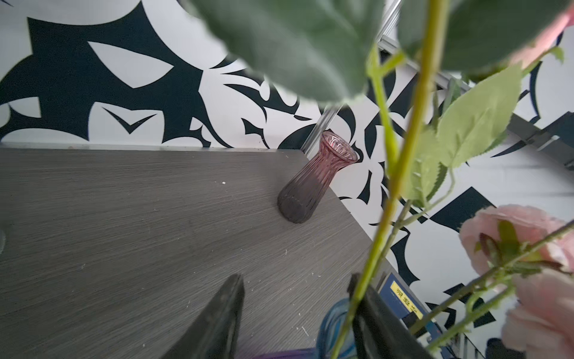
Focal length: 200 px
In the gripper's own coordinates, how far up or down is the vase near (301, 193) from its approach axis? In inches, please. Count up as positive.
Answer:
-6.8
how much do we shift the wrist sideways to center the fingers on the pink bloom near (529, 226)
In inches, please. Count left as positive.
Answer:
-7.9
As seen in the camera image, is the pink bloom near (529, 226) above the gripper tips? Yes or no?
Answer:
Yes
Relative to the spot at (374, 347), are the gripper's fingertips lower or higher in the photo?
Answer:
Higher
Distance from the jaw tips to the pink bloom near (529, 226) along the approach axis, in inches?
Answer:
2.7
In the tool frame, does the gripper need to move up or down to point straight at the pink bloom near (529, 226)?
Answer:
down
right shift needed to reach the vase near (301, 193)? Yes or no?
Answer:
Yes
